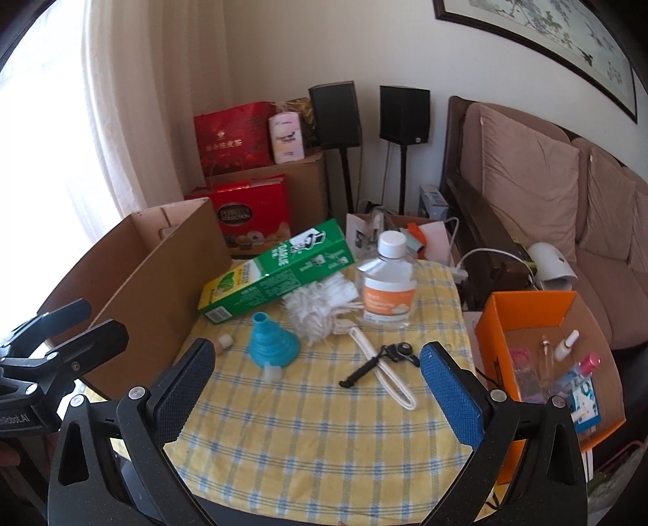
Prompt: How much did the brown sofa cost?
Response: The photo doesn't show what the sofa cost, so I can't tell.

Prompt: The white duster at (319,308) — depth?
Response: Roughly 30.5 centimeters.

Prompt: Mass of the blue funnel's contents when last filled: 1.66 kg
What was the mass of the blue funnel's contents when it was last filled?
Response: The contents of the blue funnel had a mass of 1.66 kg when it was last filled.

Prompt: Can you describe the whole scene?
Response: A small table in a living room holds a green carton, a clear bottle with a white cap, a blue funnel and a few other small items, with black gripper arms in the foreground. Cardboard boxes and red packages sit near a bright curtained window on the left, and two black speakers stand against the wall. On the right are a brown sofa with cushions and an orange box full of small bottles.

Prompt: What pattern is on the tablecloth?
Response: A yellow, blue and white plaid

